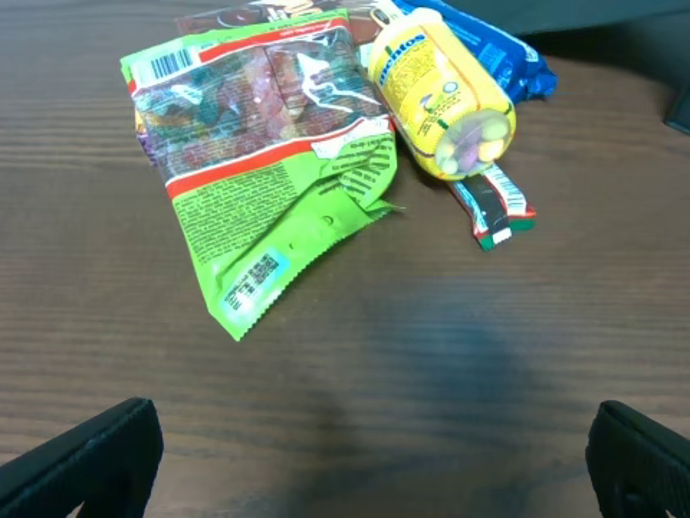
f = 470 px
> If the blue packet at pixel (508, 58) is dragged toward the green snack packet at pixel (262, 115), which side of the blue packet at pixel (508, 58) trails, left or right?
right
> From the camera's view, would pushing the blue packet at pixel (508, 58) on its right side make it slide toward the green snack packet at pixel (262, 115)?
yes
